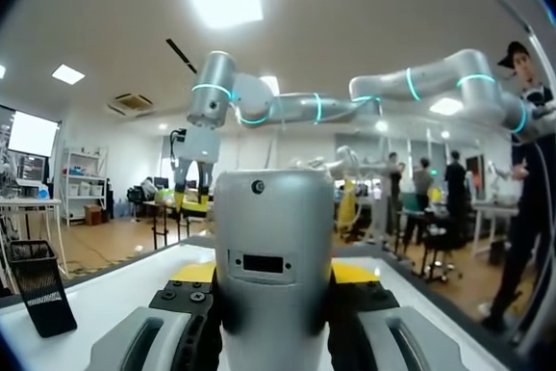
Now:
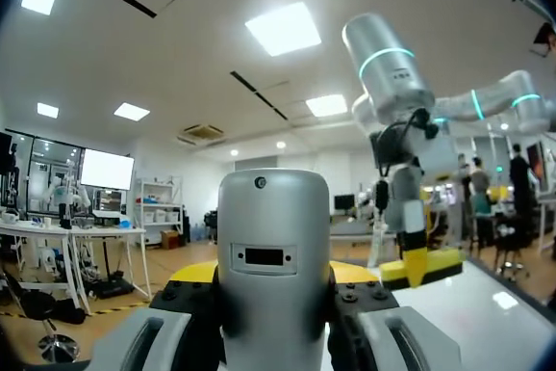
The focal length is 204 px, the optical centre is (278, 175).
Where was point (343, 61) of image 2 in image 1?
[282, 42]
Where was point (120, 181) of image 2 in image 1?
[43, 148]
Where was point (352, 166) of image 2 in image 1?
[279, 150]
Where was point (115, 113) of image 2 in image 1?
[53, 75]
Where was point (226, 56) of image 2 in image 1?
[166, 23]
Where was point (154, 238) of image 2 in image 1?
[78, 213]
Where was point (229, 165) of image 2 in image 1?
[156, 139]
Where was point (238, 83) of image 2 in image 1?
[172, 52]
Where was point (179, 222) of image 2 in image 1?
[103, 196]
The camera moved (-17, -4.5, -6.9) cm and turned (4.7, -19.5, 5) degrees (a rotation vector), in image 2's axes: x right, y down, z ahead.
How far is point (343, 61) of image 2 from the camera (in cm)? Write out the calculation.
Match in image 1: (282, 42)
Lens distortion: too large to triangulate
Estimated depth ≈ 215.5 cm
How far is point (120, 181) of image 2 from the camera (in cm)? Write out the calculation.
Match in image 1: (43, 148)
Lens distortion: too large to triangulate
Estimated depth ≈ 167.2 cm
